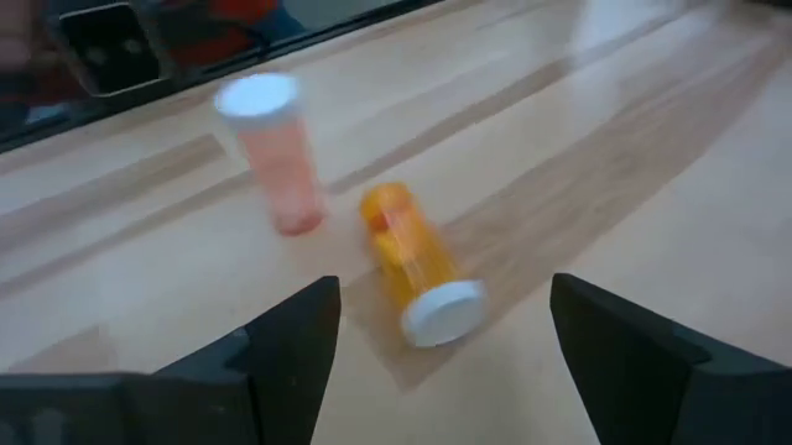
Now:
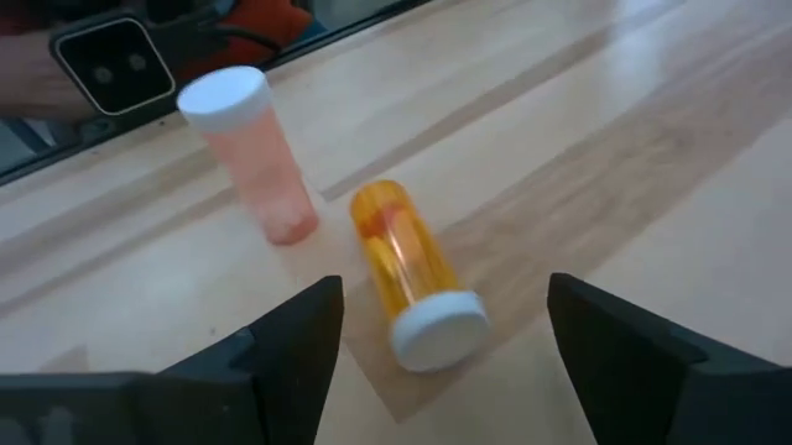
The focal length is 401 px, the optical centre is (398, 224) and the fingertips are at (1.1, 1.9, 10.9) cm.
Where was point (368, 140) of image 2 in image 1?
[366, 140]
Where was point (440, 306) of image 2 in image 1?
[445, 294]
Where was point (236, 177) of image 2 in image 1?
[258, 175]
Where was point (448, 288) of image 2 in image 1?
[451, 280]
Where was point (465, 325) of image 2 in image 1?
[467, 308]
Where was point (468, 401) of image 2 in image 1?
[469, 372]
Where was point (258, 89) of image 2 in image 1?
[294, 98]
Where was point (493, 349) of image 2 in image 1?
[487, 327]
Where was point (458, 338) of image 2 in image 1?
[461, 318]
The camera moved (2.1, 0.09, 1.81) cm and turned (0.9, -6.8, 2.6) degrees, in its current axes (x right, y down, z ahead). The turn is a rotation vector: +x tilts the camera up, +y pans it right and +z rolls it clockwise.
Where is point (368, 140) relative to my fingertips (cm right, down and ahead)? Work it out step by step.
Match in image 1: (366, 140)
Lens distortion: small
Corrected for the turn = (366, 140) rotated by (-0.9, 6.8, -2.6) degrees = (410, 147)
Shift in x = 410 - 368 = 42 px
Pixels from centre = 410 - 398 = 12 px
Depth = (focal length * move right - pixels from centre * move ahead) / shift = (401 * 2.1 - 12 * 1.81) / 42 = (842.1 - 21.72) / 42 = 820.38 / 42 = 19.5 cm
Right of the camera = (x - centre x) * depth / focal length = (368 - 398) * 19.5 / 401 = -1.5 cm
Down from the camera = (y - centre y) * depth / focal length = (140 - 224) * 19.5 / 401 = -4.1 cm
From the fingertips = (right, down, depth) - fingertips = (-1.5, -4.1, 19.5) - (1.1, 1.9, 10.9) = (-2.6, -6.0, 8.6) cm
Between the fingers? no
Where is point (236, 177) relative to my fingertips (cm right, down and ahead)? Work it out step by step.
Match in image 1: (258, 175)
Lens distortion: small
Corrected for the turn = (258, 175) rotated by (-0.9, 6.8, -2.6) degrees = (308, 188)
Shift in x = 308 - 236 = 72 px
Pixels from centre = 308 - 398 = -90 px
Depth = (focal length * move right - pixels from centre * move ahead) / shift = (401 * 2.1 - (-90) * 1.81) / 72 = (842.1 - (-162.9)) / 72 = 1005 / 72 = 14.0 cm
Right of the camera = (x - centre x) * depth / focal length = (236 - 398) * 14.0 / 401 = -5.7 cm
Down from the camera = (y - centre y) * depth / focal length = (177 - 224) * 14.0 / 401 = -1.6 cm
From the fingertips = (right, down, depth) - fingertips = (-5.7, -1.6, 14.0) - (1.1, 1.9, 10.9) = (-6.8, -3.5, 3.1) cm
Between the fingers? no
